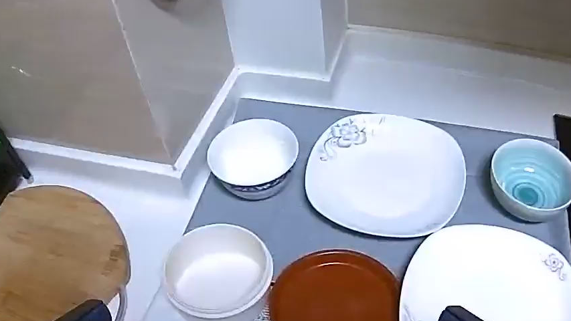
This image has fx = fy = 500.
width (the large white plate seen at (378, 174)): 20 cm
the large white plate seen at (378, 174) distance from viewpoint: 63 cm
